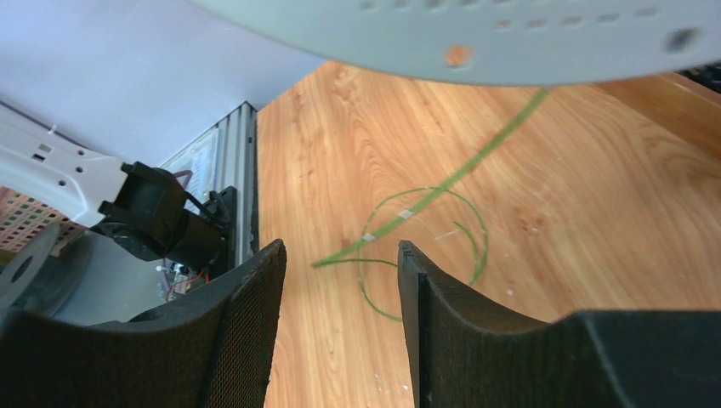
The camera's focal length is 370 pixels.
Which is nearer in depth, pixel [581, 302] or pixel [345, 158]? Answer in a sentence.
Pixel [581, 302] is in front.

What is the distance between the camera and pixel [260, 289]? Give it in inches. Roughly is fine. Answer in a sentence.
It's roughly 4 inches from the lens.

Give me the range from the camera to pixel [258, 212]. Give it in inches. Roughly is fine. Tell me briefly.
About 19 inches from the camera.

